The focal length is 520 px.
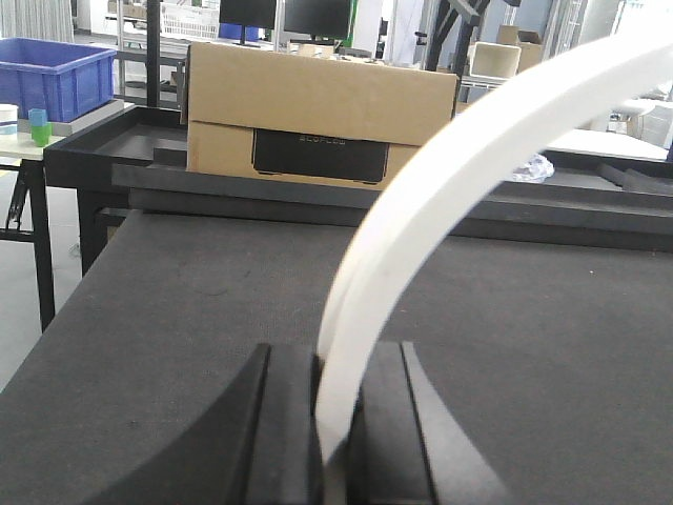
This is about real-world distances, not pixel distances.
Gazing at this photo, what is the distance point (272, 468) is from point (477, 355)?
593 millimetres

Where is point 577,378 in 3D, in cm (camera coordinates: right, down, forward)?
(29.3, 17.3, 60.3)

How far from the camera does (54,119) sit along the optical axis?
1319 millimetres

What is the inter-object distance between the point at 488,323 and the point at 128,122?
50.27 inches

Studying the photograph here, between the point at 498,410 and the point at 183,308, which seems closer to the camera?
the point at 498,410

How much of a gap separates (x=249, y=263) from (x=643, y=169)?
1656 millimetres

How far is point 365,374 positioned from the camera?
3.64 inches

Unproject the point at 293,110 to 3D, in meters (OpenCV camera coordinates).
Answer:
(-0.050, -0.198, 0.872)

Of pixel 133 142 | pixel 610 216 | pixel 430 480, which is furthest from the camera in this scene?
pixel 133 142

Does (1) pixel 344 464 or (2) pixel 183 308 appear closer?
(1) pixel 344 464

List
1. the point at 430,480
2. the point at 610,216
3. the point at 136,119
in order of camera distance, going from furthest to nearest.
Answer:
the point at 136,119 > the point at 610,216 > the point at 430,480

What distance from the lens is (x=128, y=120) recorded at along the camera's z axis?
1.576 m

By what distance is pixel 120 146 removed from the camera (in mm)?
1412

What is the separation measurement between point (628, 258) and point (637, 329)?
28.5 centimetres

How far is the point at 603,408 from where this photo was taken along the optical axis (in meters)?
0.556

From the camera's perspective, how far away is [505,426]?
1.695 ft

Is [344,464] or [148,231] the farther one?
[148,231]

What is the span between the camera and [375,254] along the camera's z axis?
3.27 inches

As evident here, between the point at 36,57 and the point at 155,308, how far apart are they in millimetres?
1282

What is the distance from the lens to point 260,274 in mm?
743

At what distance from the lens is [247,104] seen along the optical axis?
861mm

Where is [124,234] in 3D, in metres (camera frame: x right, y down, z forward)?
(-0.312, 0.008, 0.815)

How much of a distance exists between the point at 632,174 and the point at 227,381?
70.34 inches
